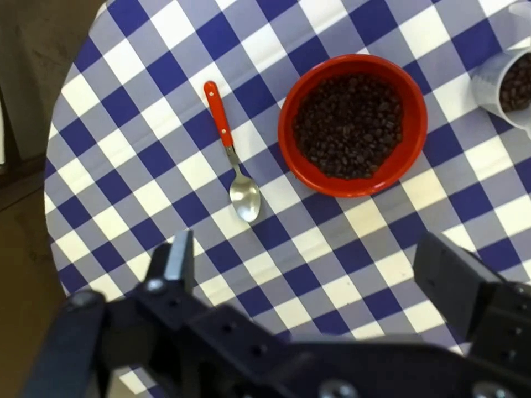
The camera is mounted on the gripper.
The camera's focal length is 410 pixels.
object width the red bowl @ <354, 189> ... 16 centimeters
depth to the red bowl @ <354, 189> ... 49 centimeters
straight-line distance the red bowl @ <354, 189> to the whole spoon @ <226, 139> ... 17 centimeters
